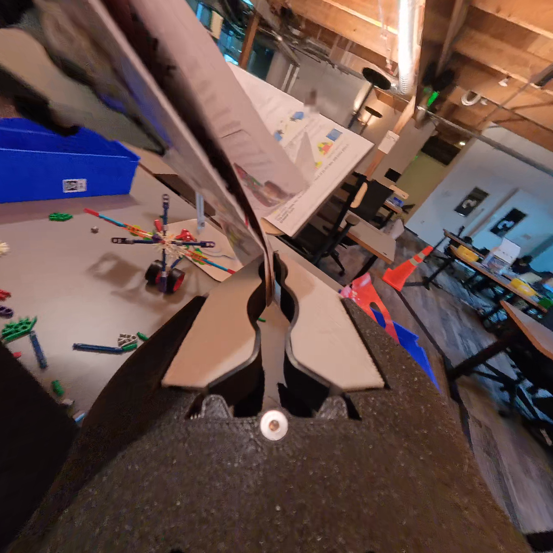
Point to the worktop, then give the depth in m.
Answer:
(75, 284), 0.362 m

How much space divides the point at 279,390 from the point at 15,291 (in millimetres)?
405

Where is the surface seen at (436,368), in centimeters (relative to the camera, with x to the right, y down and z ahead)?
(149.3, 85.7, 216.8)

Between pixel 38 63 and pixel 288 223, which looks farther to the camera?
pixel 288 223

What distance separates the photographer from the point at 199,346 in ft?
0.242

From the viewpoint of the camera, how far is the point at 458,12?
3.026 m

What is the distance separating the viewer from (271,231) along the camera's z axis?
45.3cm

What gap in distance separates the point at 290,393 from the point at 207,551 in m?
0.386

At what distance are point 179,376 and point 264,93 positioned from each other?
667mm

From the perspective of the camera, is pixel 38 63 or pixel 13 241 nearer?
pixel 38 63

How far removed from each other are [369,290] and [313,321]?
0.478 metres

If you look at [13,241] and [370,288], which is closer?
[13,241]

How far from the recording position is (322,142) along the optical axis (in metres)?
0.502

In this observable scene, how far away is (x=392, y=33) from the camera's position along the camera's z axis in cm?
442.0

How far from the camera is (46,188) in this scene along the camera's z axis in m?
0.452

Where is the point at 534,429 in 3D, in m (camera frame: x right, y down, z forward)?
(2.270, 1.344, 2.044)

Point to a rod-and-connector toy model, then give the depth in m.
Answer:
(163, 251), 0.374 m

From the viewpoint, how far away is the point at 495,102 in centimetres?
456.7

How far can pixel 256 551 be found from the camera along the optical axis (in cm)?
3.6
